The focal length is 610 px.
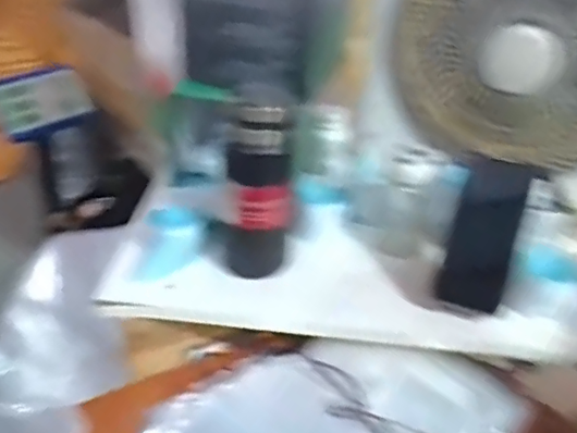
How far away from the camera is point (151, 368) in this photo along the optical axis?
722mm

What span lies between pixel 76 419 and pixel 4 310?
2.085ft

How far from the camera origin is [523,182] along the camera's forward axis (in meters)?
0.649

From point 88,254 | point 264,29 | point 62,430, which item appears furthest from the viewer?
point 88,254

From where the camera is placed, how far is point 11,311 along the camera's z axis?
1.138 meters

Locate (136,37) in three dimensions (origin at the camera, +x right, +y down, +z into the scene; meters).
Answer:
(-0.358, -0.421, 1.435)

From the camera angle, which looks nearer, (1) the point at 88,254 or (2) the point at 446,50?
(2) the point at 446,50

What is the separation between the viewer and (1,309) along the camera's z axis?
115.4cm

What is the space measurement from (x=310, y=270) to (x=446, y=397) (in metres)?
0.218

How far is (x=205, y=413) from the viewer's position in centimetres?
62.1

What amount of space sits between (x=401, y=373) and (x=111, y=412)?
1.084 ft

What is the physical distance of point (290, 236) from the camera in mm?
752

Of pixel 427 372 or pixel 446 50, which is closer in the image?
pixel 427 372

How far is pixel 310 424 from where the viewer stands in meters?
0.601

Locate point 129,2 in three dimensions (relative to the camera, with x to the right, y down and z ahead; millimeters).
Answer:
(-350, -468, 1339)

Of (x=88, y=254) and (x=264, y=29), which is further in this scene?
(x=88, y=254)

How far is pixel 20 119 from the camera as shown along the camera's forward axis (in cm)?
144.1

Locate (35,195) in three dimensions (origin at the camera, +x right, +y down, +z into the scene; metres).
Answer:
(-0.847, -0.071, 2.014)

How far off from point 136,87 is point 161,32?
17.4 cm

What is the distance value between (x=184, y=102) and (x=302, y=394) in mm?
377

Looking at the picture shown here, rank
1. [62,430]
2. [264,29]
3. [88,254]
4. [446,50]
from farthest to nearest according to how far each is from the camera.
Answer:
1. [88,254]
2. [446,50]
3. [264,29]
4. [62,430]

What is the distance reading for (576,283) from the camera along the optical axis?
666 mm

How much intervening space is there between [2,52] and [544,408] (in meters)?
1.943
